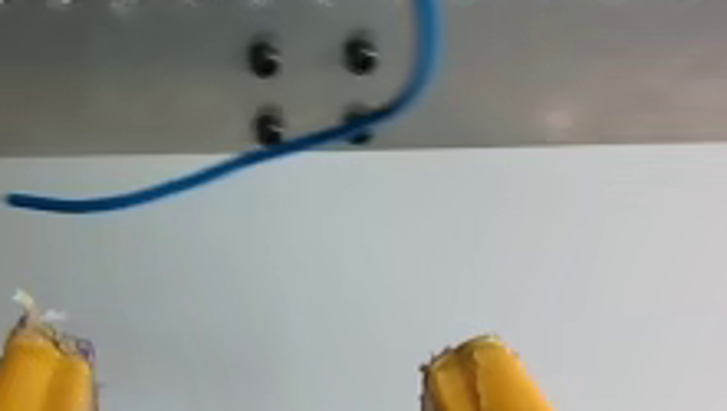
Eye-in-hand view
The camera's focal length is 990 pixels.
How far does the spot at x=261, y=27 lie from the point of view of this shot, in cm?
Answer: Estimated at 27.9 cm.
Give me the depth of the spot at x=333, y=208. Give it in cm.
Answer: Somewhere near 63.7 cm.
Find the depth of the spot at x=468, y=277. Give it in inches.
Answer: 24.8 in or so.
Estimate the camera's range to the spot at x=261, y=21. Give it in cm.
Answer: Estimated at 27.7 cm.
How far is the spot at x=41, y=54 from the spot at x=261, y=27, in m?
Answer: Looks like 0.066 m.
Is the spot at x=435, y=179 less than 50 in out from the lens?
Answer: yes
